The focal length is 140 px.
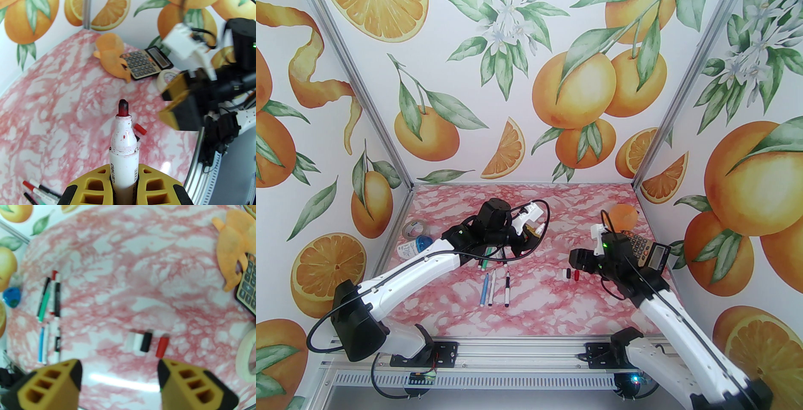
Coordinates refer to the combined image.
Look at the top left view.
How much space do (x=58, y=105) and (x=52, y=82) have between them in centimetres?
10.0

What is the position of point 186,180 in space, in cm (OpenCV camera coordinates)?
(18.8, 23.3, 32.1)

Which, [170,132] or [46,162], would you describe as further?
[170,132]

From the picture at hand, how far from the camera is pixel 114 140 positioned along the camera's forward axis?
2.43 inches

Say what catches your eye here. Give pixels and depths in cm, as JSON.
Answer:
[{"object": "white marker pen", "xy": [123, 154], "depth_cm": 5.9}]

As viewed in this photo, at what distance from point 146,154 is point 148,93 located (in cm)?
20.8

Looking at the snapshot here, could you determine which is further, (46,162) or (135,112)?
(135,112)

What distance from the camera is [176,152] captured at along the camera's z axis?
36.6 centimetres

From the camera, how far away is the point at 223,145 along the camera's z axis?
0.38 metres

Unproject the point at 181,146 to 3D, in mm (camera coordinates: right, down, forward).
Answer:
(177, 134, 380)

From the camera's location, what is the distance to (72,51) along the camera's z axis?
1.704 ft

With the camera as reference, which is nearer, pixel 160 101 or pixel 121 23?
pixel 160 101

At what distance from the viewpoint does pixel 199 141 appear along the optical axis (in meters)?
0.40

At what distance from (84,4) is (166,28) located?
0.43 m

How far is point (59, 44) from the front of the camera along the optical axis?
53.9 cm

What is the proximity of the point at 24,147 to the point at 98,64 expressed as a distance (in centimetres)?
39.6

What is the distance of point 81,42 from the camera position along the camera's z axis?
0.56 meters

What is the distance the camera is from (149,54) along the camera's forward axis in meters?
0.55
